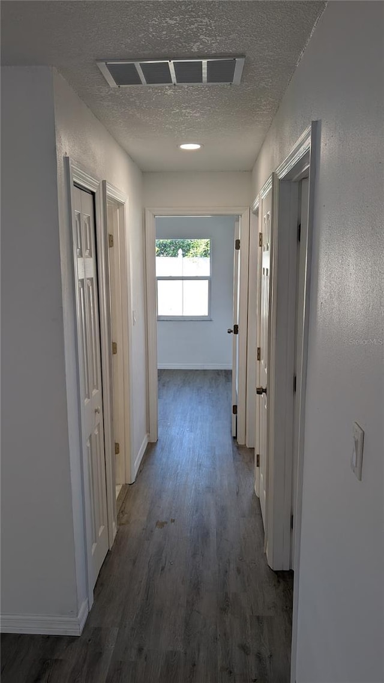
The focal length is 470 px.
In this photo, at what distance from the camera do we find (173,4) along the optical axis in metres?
1.34

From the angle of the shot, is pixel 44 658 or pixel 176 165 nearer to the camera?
pixel 44 658

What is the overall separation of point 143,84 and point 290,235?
956 millimetres

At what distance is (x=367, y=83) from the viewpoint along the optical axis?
1.02 metres

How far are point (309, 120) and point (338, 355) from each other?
2.87 ft

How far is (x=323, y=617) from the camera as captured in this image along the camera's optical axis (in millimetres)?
1395

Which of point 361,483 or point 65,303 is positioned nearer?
point 361,483

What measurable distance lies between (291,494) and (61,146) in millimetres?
2058

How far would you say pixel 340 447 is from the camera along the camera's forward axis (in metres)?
1.23

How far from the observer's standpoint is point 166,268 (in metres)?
7.19

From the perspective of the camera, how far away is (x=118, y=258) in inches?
133

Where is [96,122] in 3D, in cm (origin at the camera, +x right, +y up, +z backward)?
(-50, 114, -246)

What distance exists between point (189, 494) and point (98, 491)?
106 cm

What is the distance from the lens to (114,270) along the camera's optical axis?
3.40m

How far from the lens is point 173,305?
7.29 m

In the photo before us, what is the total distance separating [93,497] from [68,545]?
0.39 m

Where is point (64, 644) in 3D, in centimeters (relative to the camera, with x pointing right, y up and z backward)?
(-58, -138, -214)

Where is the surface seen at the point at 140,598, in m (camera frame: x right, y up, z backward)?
(-0.27, -1.33, -2.45)

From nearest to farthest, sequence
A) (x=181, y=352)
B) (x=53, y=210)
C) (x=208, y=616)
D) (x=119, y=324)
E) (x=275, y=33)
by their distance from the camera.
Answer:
1. (x=275, y=33)
2. (x=53, y=210)
3. (x=208, y=616)
4. (x=119, y=324)
5. (x=181, y=352)

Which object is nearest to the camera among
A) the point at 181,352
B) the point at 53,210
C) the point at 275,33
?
the point at 275,33

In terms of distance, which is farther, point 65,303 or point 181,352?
point 181,352

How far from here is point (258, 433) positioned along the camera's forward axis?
10.9 ft

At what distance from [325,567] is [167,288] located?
6.10 m
